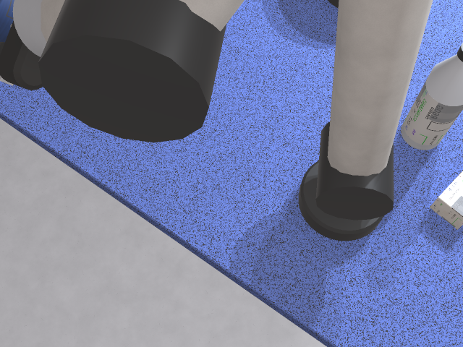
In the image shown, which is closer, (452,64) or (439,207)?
(452,64)

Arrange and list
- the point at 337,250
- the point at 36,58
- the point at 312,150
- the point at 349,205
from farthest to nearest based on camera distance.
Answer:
the point at 312,150 > the point at 337,250 > the point at 349,205 > the point at 36,58

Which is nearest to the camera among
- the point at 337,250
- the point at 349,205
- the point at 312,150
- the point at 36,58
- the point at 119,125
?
the point at 119,125

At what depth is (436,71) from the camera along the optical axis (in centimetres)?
68.8

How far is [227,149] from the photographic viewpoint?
801 millimetres

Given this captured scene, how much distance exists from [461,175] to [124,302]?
103.4cm

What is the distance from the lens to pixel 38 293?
1.465m

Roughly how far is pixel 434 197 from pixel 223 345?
0.841 m

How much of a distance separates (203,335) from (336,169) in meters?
0.937

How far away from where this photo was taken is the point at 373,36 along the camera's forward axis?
0.406 meters

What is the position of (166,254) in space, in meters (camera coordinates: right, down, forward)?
(-0.199, 0.245, 1.521)

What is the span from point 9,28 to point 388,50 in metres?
0.358

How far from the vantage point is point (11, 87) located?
0.860 m

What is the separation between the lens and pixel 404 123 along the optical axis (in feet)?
2.637

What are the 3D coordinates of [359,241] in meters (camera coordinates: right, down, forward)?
(0.187, 0.098, 0.728)

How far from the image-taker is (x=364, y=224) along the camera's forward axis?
0.703m

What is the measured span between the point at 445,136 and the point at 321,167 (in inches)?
11.28

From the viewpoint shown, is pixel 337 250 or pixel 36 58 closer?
pixel 36 58

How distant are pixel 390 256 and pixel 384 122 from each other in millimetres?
277

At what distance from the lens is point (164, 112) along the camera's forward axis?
29.5 cm

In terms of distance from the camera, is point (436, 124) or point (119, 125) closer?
point (119, 125)

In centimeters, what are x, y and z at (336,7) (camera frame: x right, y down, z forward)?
(19.9, -31.5, 94.8)

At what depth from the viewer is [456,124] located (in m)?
0.823
